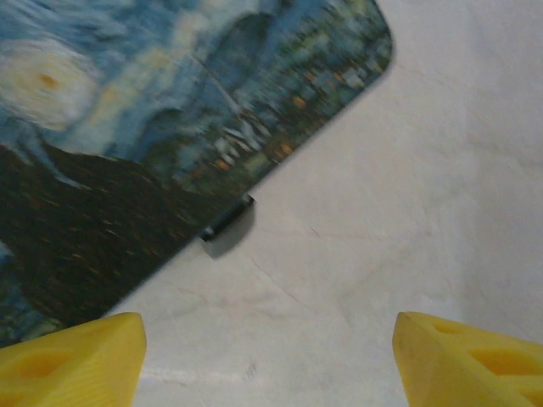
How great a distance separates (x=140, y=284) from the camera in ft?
0.326

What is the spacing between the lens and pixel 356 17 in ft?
0.406

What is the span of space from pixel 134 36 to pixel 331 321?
19.3cm

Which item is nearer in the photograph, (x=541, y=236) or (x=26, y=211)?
(x=26, y=211)

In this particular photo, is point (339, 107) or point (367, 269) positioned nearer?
point (339, 107)

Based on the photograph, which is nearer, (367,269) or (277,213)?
(277,213)

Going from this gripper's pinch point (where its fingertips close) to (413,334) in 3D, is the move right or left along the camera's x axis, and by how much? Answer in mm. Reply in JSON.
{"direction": "right", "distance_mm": 36}

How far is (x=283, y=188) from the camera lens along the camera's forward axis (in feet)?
0.651

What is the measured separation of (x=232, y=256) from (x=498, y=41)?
0.892 ft

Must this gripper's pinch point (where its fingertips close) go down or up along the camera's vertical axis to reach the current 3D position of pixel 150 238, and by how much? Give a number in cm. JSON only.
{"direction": "up", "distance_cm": 2.5}

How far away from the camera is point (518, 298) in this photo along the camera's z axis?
29.3 cm

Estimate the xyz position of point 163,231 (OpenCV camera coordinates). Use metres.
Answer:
(-0.031, 0.008, 0.101)

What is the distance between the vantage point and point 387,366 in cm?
23.9

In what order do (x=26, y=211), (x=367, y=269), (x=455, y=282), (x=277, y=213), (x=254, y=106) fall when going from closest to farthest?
(x=26, y=211), (x=254, y=106), (x=277, y=213), (x=367, y=269), (x=455, y=282)

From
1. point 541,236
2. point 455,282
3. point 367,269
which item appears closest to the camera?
point 367,269

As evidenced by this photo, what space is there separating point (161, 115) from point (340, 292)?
0.548ft

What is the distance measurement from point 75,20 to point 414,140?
0.215 meters

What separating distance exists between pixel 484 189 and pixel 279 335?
0.204 meters

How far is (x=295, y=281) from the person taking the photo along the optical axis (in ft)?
0.673

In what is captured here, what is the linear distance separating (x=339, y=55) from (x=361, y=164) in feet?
0.353

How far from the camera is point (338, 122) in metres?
0.211

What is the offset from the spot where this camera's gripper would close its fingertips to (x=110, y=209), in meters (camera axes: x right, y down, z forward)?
(-0.045, -0.034, 0.002)

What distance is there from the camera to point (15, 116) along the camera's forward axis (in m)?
0.084

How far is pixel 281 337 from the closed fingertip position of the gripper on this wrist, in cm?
12.0

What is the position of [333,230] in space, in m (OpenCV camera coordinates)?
(0.042, 0.016, 0.213)

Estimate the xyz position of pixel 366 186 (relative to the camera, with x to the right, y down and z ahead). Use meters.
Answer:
(0.067, -0.012, 0.222)

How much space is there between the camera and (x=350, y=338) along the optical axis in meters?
0.224
